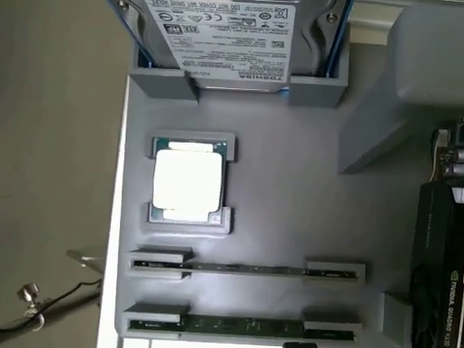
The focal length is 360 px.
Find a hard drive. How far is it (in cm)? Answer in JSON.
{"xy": [234, 43], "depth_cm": 17.5}
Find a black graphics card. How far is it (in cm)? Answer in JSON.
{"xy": [442, 258], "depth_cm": 16.8}
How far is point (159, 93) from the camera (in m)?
0.230
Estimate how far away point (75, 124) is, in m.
1.127
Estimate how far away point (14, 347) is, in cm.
110.5
